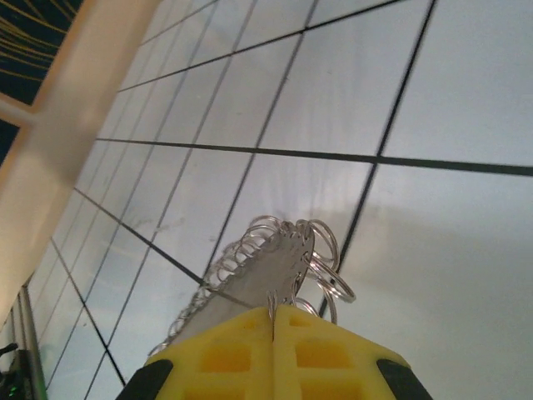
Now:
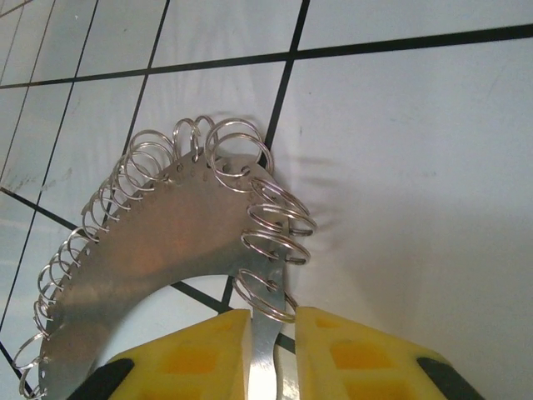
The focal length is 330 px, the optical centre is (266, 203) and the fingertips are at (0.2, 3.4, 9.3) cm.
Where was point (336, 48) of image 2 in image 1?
[416, 161]
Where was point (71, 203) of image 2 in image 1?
[181, 247]
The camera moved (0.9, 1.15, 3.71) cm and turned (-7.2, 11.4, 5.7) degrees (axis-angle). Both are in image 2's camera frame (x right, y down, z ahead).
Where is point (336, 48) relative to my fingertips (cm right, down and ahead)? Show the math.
In image 1: (416, 161)
Lens distortion: small
Without the rotation = (416, 161) rotated by (7.2, -11.4, -5.7) degrees = (339, 111)
Shift in y = 111 − 48 = 63 px
Pixels from centre = 111 − 203 = -92 px
Depth = (focal length × move down − pixels from centre × move ahead) / shift = (330 × 1.15 − (-92) × 3.71) / 63 = (379.5 − (-341.32)) / 63 = 720.82 / 63 = 11.4 cm
Right of the camera = (x − centre x) × depth / focal length = (336 − 266) × 11.4 / 330 = 2.4 cm
Down from the camera = (y − centre y) × depth / focal length = (48 − 203) × 11.4 / 330 = -5.4 cm
From the fingertips = (right, down, depth) − fingertips = (2.4, -5.4, 11.4) − (0.2, 3.4, 9.3) = (2.2, -8.8, 2.1) cm
Is that point where the fingertips would close? no
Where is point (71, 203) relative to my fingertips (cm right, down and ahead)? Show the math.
In image 1: (181, 247)
Lens distortion: small
Without the rotation = (181, 247) rotated by (7.2, -11.4, -5.7) degrees = (111, 219)
Shift in x = 111 − 71 = 40 px
Pixels from centre = 111 − 266 = -155 px
Depth = (focal length × move right − pixels from centre × move ahead) / shift = (330 × 0.9 − (-155) × 3.71) / 40 = (297 − (-575.05)) / 40 = 872.05 / 40 = 21.8 cm
Right of the camera = (x − centre x) × depth / focal length = (71 − 266) × 21.8 / 330 = -12.9 cm
Down from the camera = (y − centre y) × depth / focal length = (203 − 203) × 21.8 / 330 = 0.0 cm
From the fingertips = (right, down, depth) − fingertips = (-12.9, 0.0, 21.8) − (0.2, 3.4, 9.3) = (-13.1, -3.4, 12.5) cm
Is that point where the fingertips would close? no
